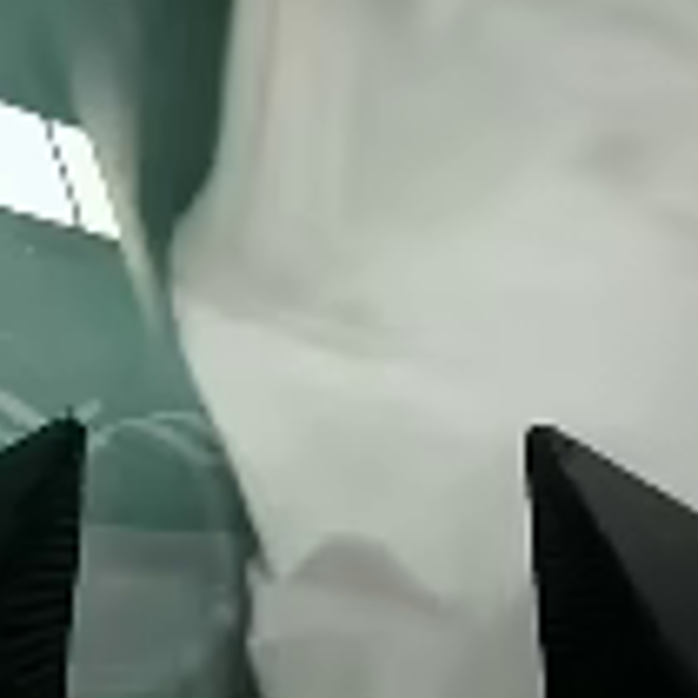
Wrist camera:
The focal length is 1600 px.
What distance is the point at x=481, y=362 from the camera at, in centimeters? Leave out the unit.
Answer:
24.5
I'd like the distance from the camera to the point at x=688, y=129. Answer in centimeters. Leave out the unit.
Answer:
22.6
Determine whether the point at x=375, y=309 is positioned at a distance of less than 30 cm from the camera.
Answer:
yes
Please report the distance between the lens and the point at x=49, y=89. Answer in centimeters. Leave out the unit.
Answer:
16.3
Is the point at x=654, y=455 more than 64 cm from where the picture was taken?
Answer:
no
